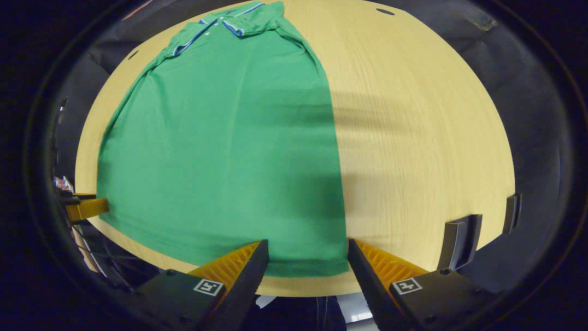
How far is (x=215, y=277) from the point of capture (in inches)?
3.10

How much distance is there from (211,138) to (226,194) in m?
0.062

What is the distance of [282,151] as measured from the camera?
0.149 m

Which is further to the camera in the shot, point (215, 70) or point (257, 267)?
point (215, 70)

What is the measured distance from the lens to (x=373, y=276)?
0.078 meters

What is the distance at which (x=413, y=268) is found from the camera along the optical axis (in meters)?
0.075

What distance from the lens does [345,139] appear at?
14.9cm

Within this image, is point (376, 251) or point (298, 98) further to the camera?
point (298, 98)

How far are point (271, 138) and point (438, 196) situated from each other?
0.588 feet

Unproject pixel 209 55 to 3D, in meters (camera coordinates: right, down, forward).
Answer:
(-0.128, -0.182, 0.186)

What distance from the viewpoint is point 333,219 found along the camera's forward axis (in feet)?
0.447

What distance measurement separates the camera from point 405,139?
14.6 cm

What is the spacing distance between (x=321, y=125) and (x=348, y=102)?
4.2 cm

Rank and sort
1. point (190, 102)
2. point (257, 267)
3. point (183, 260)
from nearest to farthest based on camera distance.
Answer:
1. point (257, 267)
2. point (183, 260)
3. point (190, 102)

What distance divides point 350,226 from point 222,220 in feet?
0.362

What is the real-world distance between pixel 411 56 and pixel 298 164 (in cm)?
26.2

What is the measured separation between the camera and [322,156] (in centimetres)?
14.7

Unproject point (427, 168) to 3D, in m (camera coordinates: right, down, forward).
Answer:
(0.132, 0.003, 0.138)

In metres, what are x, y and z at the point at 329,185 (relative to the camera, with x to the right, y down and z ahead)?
(0.029, 0.018, 0.142)

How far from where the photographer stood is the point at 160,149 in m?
0.155

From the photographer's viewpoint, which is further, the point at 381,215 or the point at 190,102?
the point at 190,102

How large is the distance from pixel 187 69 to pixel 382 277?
13.04 inches

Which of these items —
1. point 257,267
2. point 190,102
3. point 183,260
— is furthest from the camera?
point 190,102
